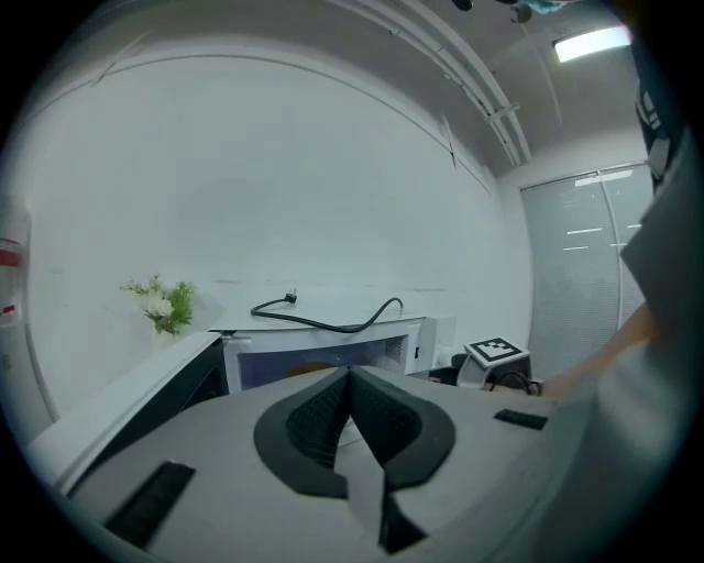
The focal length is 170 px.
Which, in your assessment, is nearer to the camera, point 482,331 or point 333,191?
point 333,191

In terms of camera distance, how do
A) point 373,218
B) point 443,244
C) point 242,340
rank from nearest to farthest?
1. point 242,340
2. point 373,218
3. point 443,244

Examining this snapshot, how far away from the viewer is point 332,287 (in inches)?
22.73

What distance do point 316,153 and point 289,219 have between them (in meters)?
0.325

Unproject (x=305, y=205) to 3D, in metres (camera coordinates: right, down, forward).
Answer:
(-0.168, -0.272, 0.549)

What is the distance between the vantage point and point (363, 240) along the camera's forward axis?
0.651 metres

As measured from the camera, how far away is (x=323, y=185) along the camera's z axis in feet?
1.916

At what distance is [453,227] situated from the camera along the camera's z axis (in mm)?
1014

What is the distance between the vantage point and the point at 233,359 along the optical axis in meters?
0.176

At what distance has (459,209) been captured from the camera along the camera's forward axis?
1088 millimetres

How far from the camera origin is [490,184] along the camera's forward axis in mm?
1715

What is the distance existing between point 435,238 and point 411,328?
76.8 centimetres

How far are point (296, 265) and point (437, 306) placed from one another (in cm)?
75.9

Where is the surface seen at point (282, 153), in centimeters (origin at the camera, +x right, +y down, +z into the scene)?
(-26.7, -48.7, 51.1)

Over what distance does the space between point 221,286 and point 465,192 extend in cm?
177.4

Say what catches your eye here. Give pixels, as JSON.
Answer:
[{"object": "black power cord", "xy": [337, 329]}]

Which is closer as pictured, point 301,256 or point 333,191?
point 301,256

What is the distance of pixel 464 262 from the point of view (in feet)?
3.484
